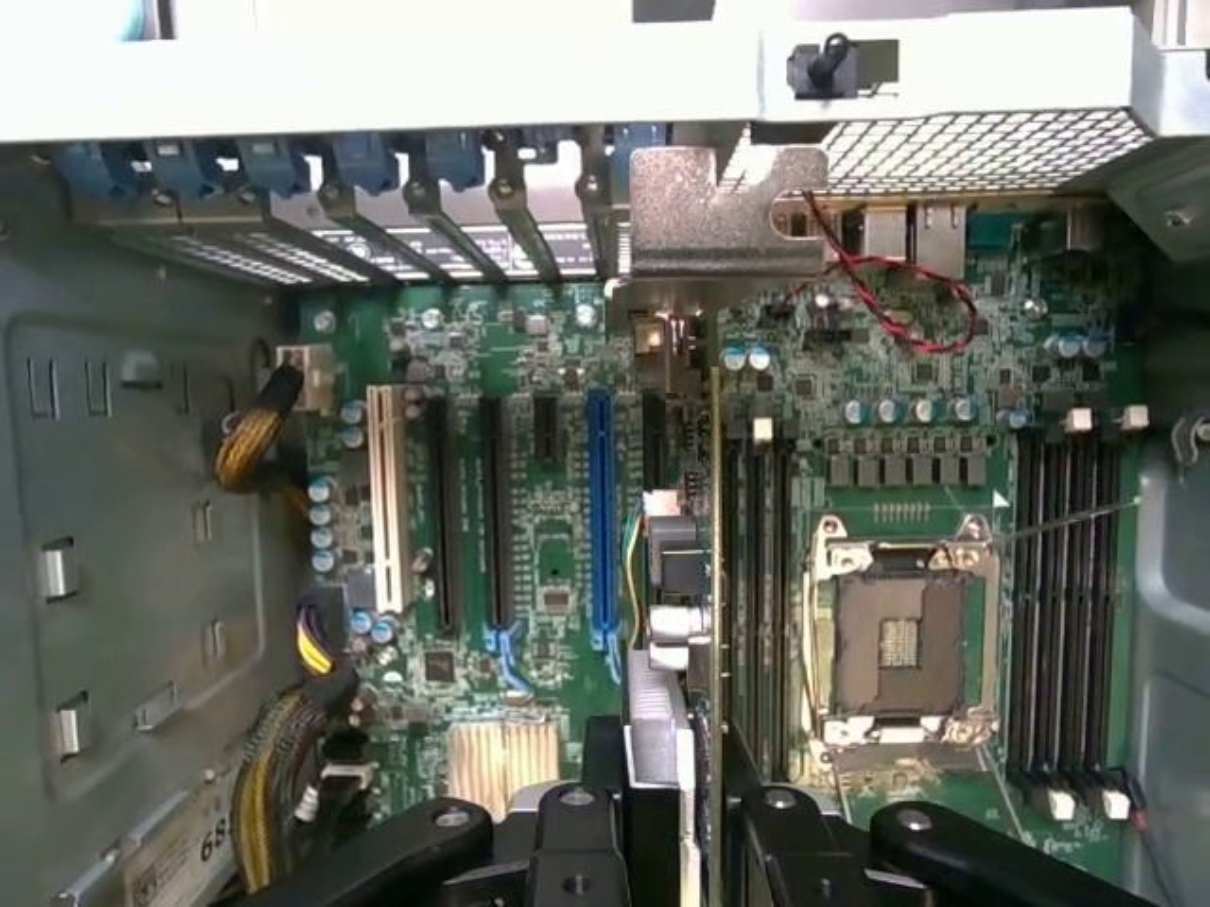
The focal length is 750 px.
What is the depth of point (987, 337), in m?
0.281
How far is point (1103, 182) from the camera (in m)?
0.230
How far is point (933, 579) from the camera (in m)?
0.287
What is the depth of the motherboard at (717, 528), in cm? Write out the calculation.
Real span ≈ 31.8 cm
Edges: (311, 510), (1131, 547)
Span in the image = √((1131 - 311)² + (547 - 510)²) = 821 px
Distance from the camera = focal length × real span / span in the image = 750 × 31.8 / 821 = 29.0 cm
